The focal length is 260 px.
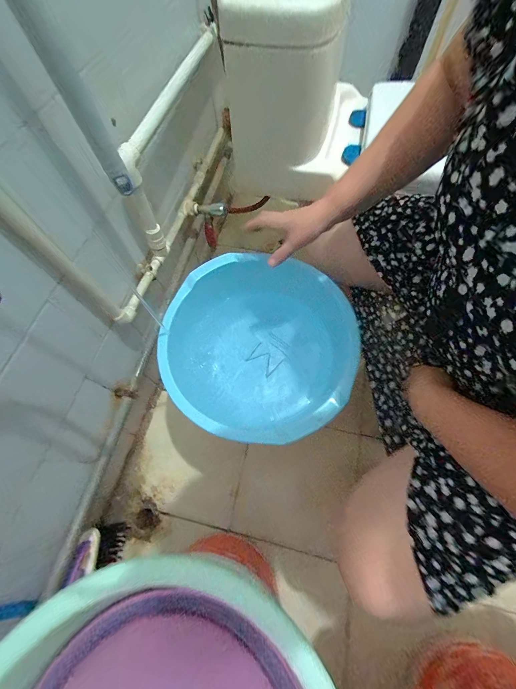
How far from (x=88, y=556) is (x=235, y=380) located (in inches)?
18.53

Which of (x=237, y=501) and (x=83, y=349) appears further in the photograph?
(x=237, y=501)

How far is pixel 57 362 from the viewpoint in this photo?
0.447 meters

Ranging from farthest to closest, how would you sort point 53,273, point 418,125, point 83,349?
1. point 83,349
2. point 53,273
3. point 418,125

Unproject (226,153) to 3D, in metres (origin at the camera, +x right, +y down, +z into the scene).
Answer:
(-0.107, -0.644, 0.889)

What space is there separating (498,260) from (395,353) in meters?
0.345

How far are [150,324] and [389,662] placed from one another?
0.874 meters

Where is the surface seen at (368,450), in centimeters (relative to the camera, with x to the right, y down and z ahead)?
(29.8, 28.5, 70.8)

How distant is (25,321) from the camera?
380 mm

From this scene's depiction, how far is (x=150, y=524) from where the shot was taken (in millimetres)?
656

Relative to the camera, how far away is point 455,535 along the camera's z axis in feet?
0.878

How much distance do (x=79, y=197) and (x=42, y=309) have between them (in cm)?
19.4

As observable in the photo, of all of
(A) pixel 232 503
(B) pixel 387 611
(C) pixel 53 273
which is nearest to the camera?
(B) pixel 387 611

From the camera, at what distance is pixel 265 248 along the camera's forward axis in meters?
1.089

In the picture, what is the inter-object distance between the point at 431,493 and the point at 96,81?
2.457ft

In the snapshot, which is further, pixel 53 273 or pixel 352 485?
pixel 352 485

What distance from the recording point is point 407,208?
428mm

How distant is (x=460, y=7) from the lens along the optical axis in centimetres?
78.7

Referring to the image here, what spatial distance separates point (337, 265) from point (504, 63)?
0.487 m

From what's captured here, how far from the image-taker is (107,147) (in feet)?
1.667

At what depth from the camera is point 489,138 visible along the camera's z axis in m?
0.190

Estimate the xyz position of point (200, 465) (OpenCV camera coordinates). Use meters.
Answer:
(-0.157, 0.330, 0.714)

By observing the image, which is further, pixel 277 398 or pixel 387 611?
pixel 277 398
